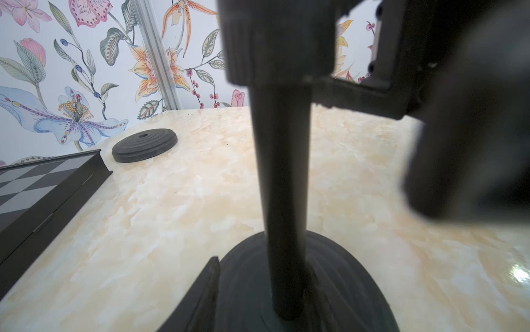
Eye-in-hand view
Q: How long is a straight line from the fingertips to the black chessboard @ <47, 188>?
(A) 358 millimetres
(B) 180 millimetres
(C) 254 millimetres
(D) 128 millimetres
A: C
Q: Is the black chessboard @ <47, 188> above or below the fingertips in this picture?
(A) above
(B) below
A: A
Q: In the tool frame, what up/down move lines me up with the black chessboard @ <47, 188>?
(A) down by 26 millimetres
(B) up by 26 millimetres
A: A
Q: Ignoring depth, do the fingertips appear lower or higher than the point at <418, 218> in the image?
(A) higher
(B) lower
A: B
